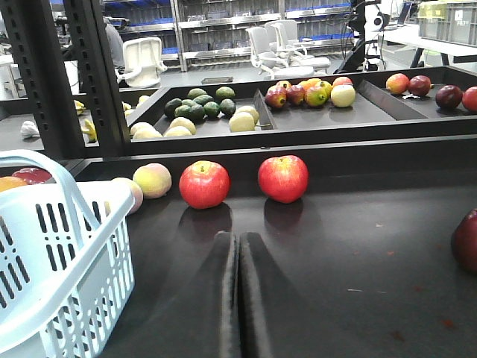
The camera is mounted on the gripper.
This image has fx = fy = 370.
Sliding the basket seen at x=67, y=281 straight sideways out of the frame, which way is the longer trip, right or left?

right

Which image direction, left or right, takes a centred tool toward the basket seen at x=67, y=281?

left

